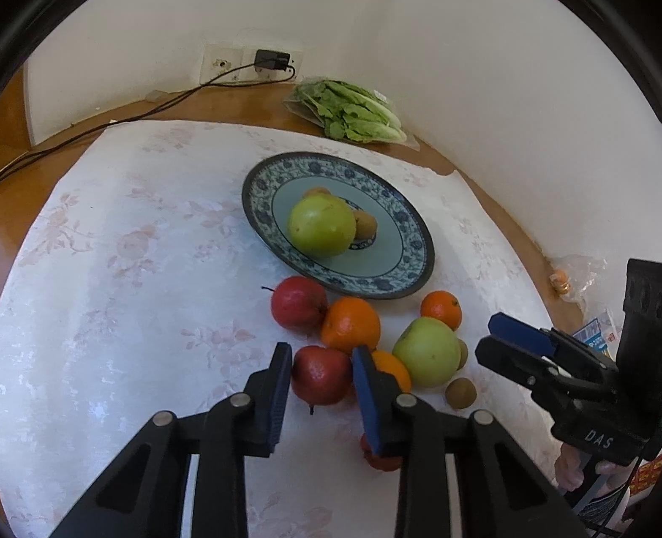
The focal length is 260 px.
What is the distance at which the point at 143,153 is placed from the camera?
0.198 m

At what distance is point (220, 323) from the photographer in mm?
136

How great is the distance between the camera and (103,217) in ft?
0.460

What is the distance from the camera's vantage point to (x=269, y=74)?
459 mm

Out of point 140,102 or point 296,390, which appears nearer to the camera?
point 296,390

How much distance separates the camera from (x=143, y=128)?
228 mm

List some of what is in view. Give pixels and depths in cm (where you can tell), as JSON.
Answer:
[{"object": "small brown fruit", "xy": [460, 393], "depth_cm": 14.7}, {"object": "red apple", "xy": [320, 376], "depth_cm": 11.3}, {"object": "blue patterned plate", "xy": [419, 258], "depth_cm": 22.4}, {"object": "mandarin", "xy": [441, 309], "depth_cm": 17.6}, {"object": "charger", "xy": [271, 59]}, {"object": "crumpled plastic bag", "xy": [579, 271]}]

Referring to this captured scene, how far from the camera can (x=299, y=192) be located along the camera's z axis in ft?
0.748

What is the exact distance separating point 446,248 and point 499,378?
0.154 m

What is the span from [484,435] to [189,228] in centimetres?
20.0

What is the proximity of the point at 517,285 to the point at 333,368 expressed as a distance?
33.1cm

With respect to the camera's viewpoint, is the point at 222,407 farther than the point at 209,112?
No

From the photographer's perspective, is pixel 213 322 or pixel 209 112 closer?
pixel 213 322

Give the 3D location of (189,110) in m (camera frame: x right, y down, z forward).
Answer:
(-0.204, -0.237, 0.289)

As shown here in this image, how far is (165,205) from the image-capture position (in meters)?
0.170

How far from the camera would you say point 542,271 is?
0.435 metres

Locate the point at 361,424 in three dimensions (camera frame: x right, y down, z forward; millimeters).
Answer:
(18, 89, 130)

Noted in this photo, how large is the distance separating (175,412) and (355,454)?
99 millimetres
